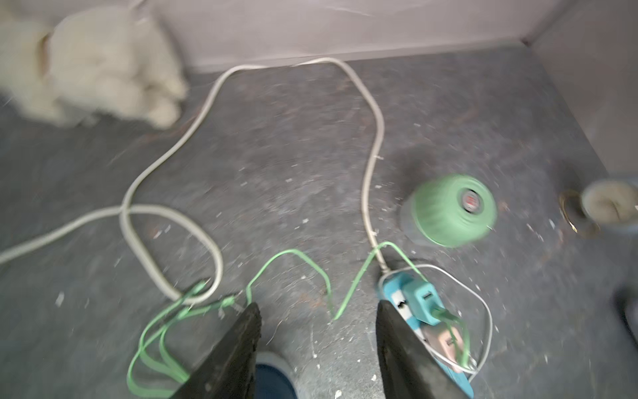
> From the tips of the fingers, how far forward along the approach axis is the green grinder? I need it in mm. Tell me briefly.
I'd say 164 millimeters.
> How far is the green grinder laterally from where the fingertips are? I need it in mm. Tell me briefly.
For the green grinder: 156 millimeters right.
